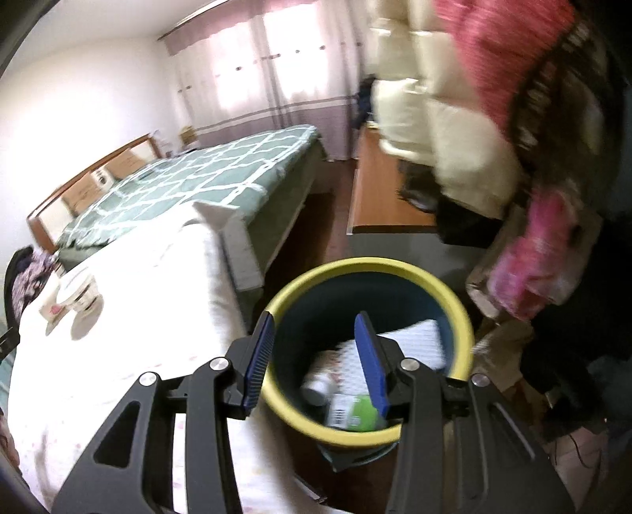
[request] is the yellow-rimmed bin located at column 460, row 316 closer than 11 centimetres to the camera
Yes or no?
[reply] no
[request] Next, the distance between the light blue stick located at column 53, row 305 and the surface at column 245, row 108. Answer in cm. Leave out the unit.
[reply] no light blue stick in this image
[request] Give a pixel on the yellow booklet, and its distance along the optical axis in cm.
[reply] not in the image
